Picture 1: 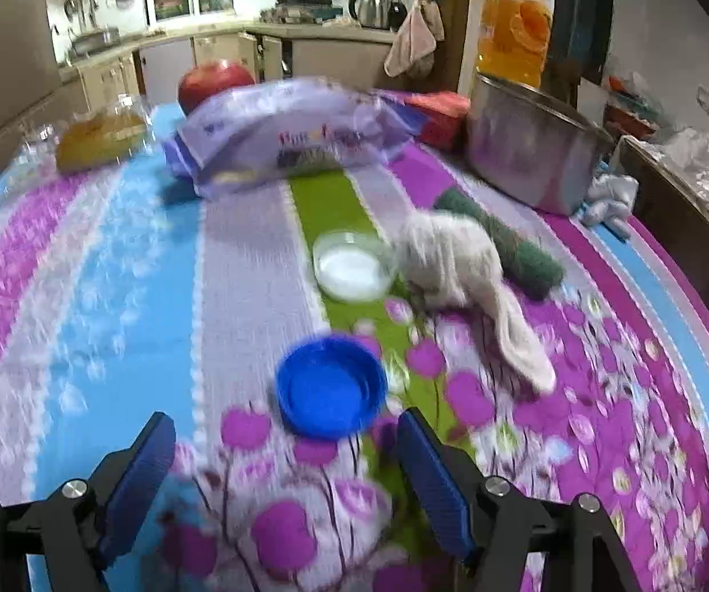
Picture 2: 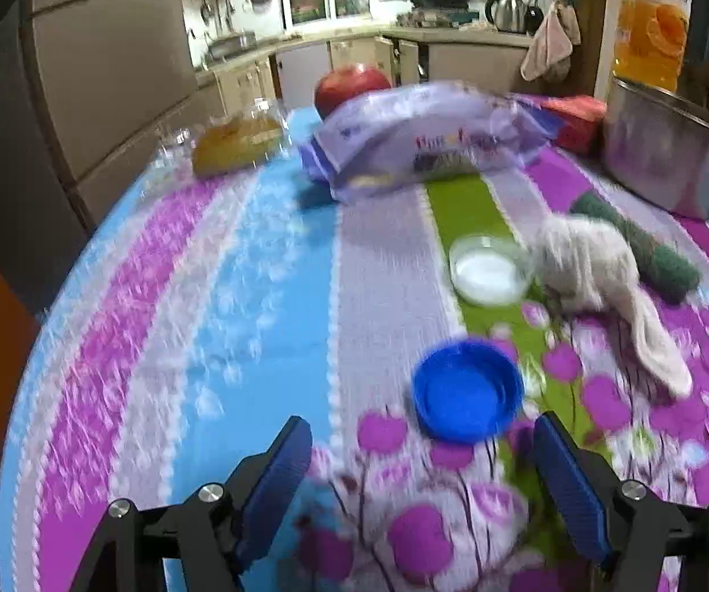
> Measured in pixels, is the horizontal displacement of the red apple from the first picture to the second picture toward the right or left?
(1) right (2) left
1
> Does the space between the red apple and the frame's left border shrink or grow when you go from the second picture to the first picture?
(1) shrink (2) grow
1
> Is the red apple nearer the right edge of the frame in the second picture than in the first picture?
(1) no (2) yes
2
